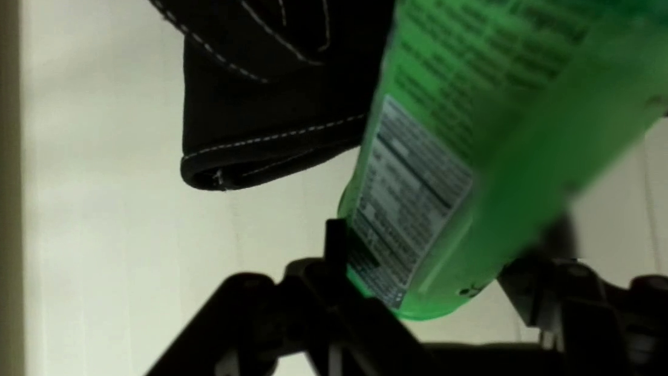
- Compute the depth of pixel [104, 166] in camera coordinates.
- 21.1 inches
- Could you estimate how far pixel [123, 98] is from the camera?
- 20.9 inches
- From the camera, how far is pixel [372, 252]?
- 5.3 inches
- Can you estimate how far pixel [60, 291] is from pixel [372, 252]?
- 21.9 inches
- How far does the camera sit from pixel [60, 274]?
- 21.9 inches
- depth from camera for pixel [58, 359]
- 21.4 inches
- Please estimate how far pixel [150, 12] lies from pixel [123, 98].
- 4.1 inches
